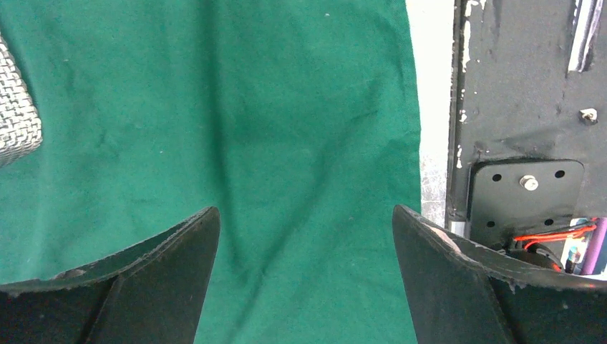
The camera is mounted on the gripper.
fingertip-to-cloth at [230, 104] lateral offset: 55 mm to the left
the cloth at [230, 104] depth from viewpoint: 230 mm
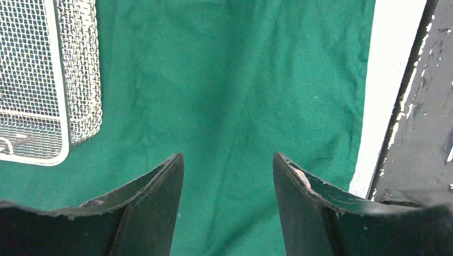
fingertip-to-cloth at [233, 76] lateral offset: 6 mm to the right
the cloth depth from viewpoint: 240 mm
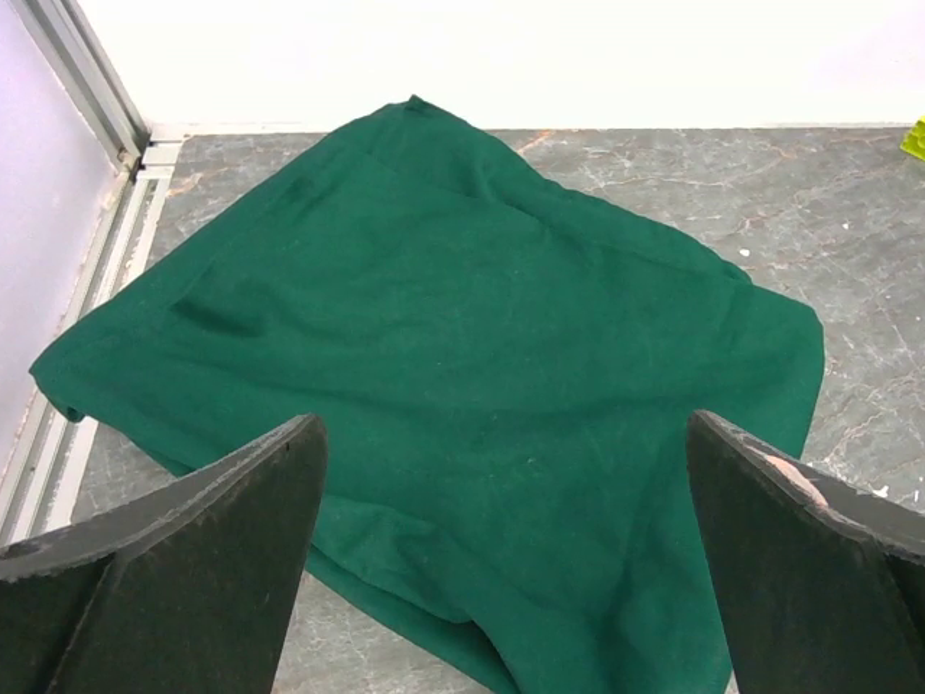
fingertip-to-cloth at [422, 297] lateral offset: 53 mm to the left
the cloth depth from viewpoint: 394 mm
